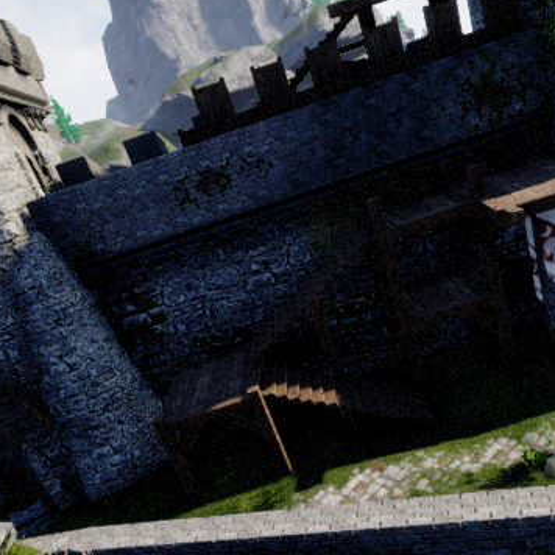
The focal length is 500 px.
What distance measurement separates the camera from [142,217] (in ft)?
58.5

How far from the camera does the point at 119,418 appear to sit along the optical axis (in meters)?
17.5

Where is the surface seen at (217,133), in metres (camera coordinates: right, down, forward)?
(-2.01, -4.91, 17.98)

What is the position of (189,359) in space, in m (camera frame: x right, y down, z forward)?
(-3.44, 3.34, 19.93)

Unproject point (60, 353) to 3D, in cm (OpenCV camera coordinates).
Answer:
(-716, 259, 1696)

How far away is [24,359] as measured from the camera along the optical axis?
1733cm

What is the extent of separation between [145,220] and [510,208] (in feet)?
38.5

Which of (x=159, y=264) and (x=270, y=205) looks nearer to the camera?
(x=270, y=205)

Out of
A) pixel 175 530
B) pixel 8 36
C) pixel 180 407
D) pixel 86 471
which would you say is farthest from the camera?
pixel 8 36

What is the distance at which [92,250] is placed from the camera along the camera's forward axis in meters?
18.2

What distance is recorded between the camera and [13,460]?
18016 mm

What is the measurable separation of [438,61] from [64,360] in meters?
15.7

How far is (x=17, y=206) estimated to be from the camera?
670 inches

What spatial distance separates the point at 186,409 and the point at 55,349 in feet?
17.0

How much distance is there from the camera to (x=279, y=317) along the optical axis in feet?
56.0

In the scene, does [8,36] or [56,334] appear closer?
[56,334]

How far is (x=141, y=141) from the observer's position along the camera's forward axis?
21.3 meters

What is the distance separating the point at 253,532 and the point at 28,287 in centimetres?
1244

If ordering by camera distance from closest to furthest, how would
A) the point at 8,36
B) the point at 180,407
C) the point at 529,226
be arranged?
the point at 529,226 → the point at 180,407 → the point at 8,36

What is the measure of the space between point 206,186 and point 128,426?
29.0 ft

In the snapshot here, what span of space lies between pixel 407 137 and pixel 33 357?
14627 mm

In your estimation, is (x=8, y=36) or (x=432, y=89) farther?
(x=8, y=36)

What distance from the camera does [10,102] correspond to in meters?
19.7
